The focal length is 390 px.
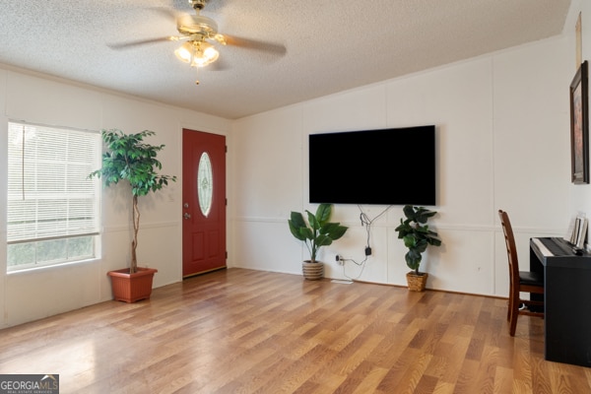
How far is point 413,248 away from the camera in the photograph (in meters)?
4.51

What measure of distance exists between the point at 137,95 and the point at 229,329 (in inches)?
117

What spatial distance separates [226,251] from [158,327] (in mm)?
2684

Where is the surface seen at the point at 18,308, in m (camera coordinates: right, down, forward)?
(-2.55, 1.03, 3.56)

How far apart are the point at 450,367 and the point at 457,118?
2990 mm

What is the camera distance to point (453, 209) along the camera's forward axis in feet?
15.1

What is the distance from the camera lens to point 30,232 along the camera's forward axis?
368cm

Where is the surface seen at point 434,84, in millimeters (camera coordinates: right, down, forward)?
(1700, -1376, 4719)

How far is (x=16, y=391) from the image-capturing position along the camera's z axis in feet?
7.88

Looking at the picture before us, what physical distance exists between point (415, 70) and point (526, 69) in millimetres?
1176

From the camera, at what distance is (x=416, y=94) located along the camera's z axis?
4.82 m

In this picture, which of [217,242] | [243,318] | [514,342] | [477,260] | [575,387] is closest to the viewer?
[575,387]

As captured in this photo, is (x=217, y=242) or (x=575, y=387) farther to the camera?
(x=217, y=242)

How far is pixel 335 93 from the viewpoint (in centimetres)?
533

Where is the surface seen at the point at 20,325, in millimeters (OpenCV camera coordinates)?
(-2518, 1176, 3539)

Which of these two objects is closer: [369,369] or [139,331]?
[369,369]

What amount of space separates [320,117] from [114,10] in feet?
10.6

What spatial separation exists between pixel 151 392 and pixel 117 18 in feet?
8.39

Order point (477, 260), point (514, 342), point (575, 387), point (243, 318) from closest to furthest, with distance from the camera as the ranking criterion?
point (575, 387), point (514, 342), point (243, 318), point (477, 260)

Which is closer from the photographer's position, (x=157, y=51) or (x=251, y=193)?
(x=157, y=51)

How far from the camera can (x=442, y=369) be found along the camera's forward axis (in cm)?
260

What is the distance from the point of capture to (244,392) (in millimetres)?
2318

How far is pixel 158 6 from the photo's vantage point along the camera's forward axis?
8.86 ft
